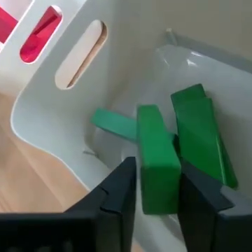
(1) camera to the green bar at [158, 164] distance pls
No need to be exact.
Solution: 83 mm
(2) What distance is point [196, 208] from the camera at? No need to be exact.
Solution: 71 mm
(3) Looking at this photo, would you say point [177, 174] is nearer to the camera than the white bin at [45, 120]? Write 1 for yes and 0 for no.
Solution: 1
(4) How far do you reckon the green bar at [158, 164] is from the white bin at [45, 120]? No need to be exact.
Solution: 114 mm
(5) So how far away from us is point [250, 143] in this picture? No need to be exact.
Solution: 151 mm
